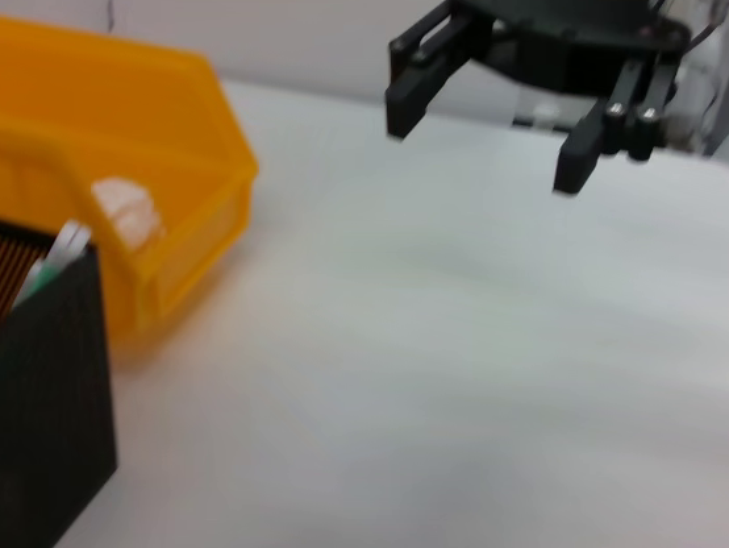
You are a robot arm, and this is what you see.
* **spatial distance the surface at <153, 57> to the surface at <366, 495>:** 26.3 cm
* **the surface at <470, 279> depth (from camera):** 49.7 cm
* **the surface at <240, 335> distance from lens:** 42.2 cm
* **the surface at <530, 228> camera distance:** 56.5 cm
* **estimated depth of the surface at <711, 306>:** 50.0 cm
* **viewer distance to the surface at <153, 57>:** 43.9 cm
